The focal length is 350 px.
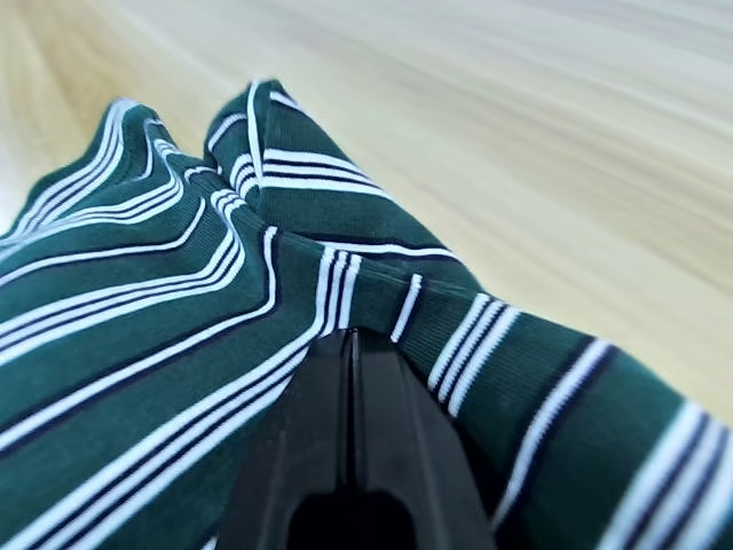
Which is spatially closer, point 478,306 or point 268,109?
point 478,306

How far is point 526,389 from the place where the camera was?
6.7cm

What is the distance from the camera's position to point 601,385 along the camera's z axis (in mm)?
63

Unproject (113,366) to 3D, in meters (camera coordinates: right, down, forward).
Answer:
(-0.064, 0.018, 0.089)

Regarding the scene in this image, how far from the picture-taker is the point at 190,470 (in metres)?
0.079

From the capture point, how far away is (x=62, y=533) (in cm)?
6.9

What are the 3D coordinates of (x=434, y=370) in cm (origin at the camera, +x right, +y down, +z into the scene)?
(1.6, 1.7, 8.0)

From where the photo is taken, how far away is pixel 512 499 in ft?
0.211

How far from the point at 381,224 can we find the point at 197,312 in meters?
0.061

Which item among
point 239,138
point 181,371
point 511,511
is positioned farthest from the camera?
point 239,138

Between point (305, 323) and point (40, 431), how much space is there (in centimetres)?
6.5

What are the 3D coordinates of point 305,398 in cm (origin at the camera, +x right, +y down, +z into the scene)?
(-1.1, 1.9, 6.6)

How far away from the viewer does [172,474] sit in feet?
0.256

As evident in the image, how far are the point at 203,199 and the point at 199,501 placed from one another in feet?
0.324

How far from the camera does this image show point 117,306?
0.100 m

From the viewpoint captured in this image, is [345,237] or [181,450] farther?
[345,237]

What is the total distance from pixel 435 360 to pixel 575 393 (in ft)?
0.092

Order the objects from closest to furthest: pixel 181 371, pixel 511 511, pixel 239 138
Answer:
pixel 511 511 → pixel 181 371 → pixel 239 138

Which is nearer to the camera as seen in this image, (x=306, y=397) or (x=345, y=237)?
(x=306, y=397)

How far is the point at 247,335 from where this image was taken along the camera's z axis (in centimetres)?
9.8

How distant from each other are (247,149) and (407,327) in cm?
9.8

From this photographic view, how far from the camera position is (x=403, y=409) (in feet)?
0.204
